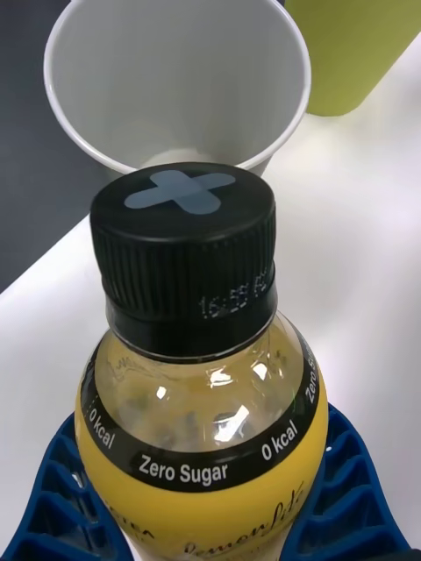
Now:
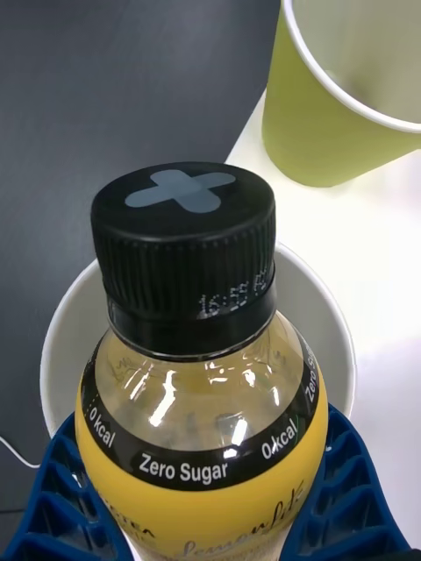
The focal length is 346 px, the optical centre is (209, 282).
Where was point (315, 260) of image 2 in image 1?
[300, 167]
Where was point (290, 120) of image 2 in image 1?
[298, 2]
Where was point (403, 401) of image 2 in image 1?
[362, 308]
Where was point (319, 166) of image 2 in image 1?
[315, 64]
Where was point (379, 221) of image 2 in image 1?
[361, 151]
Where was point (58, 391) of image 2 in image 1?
[62, 54]
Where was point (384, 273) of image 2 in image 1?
[360, 193]
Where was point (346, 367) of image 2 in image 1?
[303, 89]
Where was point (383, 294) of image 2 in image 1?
[356, 208]
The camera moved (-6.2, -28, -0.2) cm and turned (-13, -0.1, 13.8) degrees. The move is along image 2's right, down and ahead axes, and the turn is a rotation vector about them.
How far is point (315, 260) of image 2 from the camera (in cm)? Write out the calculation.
In image 1: (300, 167)
Lens distortion: small
With the camera's turn undone = (300, 167) rotated by (13, 0.1, -13.8) degrees = (268, 50)
Shift in y = 50 - 260 = -210 px
Pixels from centre = 50 - 282 = -232 px
Depth = (focal length × move down - pixels from centre × move ahead) / shift = (346 × (-28) - (-232) × (-0.2)) / (-210) = (-9688 - 46.4) / (-210) = -9734.4 / (-210) = 46.4 cm
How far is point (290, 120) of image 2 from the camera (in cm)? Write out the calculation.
In image 1: (298, 2)
Lens distortion: small
With the camera's turn undone = (298, 2) rotated by (13, 0.1, -13.8) degrees = (223, -179)
Shift in y = -179 - 120 = -299 px
Pixels from centre = -179 - 282 = -461 px
Depth = (focal length × move down - pixels from centre × move ahead) / shift = (346 × (-28) - (-461) × (-0.2)) / (-299) = (-9688 - 92.2) / (-299) = -9780.2 / (-299) = 32.7 cm
